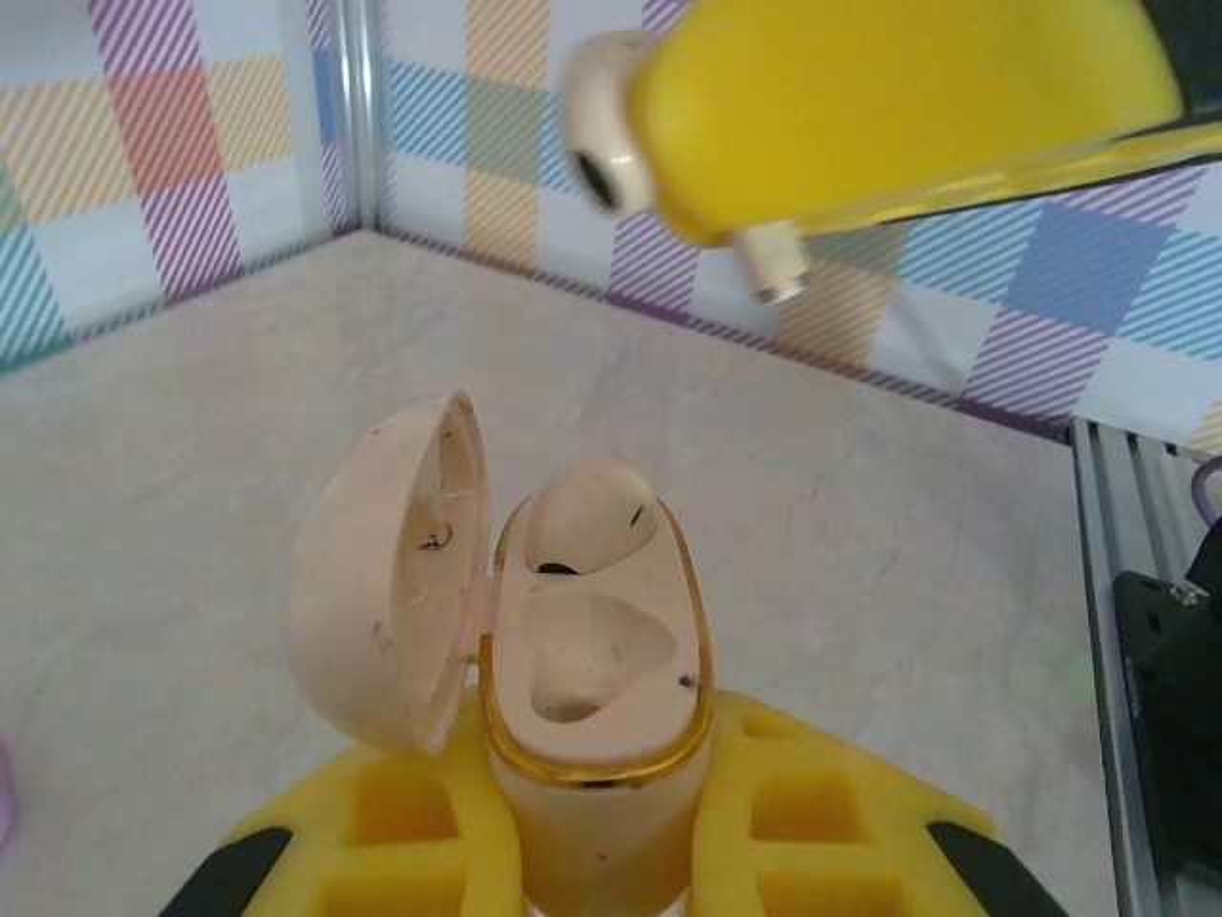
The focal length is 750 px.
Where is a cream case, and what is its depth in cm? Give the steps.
Position in the image: (583, 629)
Edges: (340, 470), (699, 789)
Size in pixels = √((699 - 340)² + (789 - 470)²) = 480 px
Actual size ≈ 4.4 cm
Distance = focal length · actual size / size in pixels = 750 · 4.4 / 480 = 6.9 cm
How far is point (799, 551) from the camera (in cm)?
45.8
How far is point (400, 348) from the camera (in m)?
0.60
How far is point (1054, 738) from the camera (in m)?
0.37
